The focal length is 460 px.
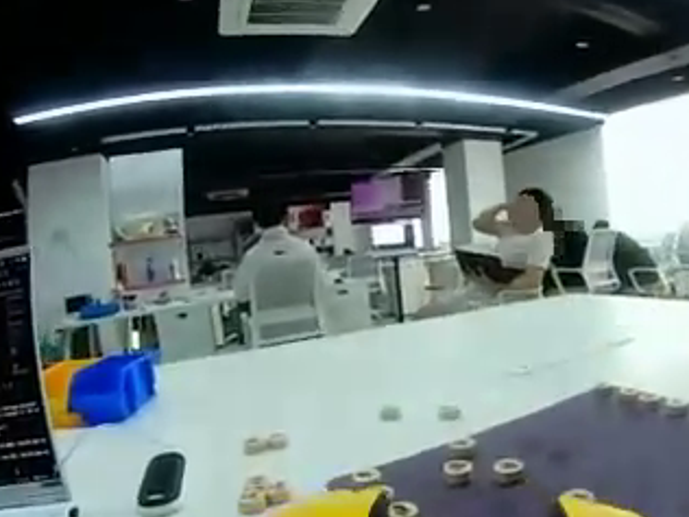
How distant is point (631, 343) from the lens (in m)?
0.707

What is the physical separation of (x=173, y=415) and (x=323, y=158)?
5.930 m

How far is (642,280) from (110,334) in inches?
199.65

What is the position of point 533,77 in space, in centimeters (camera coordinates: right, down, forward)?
(192.9, -200.3, 440.4)

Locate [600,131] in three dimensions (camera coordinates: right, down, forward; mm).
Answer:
(3312, -1770, 5292)

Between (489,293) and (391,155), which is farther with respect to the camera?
(391,155)

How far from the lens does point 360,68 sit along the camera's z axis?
4.008 metres

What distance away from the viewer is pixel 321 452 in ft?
1.578

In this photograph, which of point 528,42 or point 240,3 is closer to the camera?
point 240,3

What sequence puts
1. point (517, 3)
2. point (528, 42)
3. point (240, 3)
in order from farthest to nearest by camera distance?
1. point (528, 42)
2. point (517, 3)
3. point (240, 3)

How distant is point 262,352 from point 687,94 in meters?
5.440

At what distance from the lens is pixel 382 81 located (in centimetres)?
433.2

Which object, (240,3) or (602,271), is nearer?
(240,3)

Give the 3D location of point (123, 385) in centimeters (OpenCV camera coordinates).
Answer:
(-36.7, 18.9, 66.4)

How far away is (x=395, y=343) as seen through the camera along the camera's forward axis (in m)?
1.006

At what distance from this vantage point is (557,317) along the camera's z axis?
1039 mm

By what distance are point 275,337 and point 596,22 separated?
3.473 m

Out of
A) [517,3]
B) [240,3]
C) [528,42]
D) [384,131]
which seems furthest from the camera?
[384,131]

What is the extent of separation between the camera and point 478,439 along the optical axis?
0.451 metres

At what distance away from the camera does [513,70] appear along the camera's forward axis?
4.222 m

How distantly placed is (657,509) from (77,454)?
66.7cm

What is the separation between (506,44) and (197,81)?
8.914ft

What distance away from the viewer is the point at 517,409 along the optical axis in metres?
0.514
